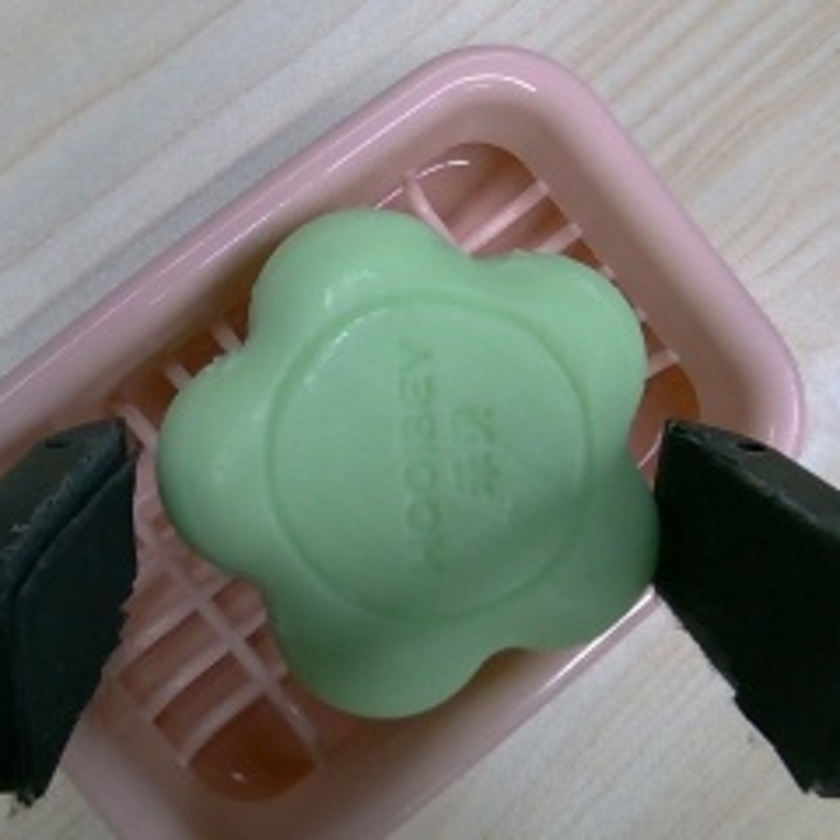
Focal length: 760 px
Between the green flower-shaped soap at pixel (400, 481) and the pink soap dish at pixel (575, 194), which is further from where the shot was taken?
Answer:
the pink soap dish
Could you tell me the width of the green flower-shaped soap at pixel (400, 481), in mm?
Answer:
about 53 mm
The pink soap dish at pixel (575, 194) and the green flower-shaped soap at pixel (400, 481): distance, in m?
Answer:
about 0.069 m
